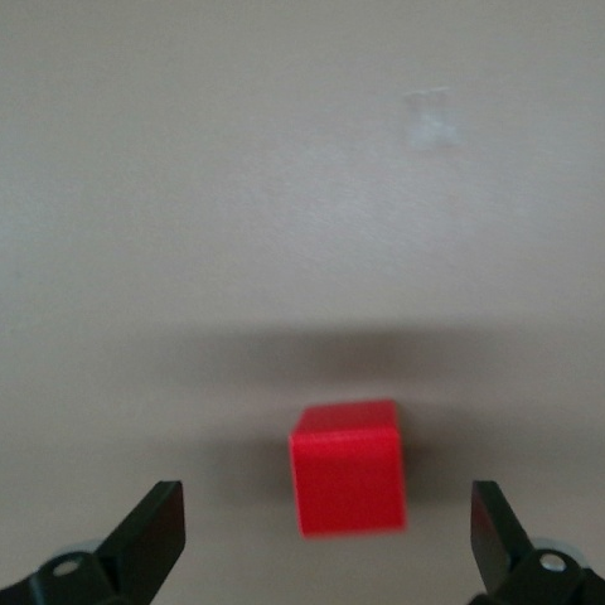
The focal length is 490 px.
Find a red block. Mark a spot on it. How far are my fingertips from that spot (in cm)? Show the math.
Where the fingertips would meet: at (328, 492), depth: about 16.4 cm
Red block: at (345, 444), depth: about 21.2 cm
Ahead = object depth - fingertip depth = 21.2 - 16.4 = 4.8 cm
Right of the fingertips: about 0.5 cm
Down from the fingertips: about -0.3 cm
Total distance = sqrt(ahead^2 + right^2 + down^2) = sqrt(4.8^2 + 0.5^2 + (-0.3)^2) = 4.8 cm
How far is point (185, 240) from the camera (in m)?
0.258
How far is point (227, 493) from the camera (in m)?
0.267
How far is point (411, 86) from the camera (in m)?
0.249
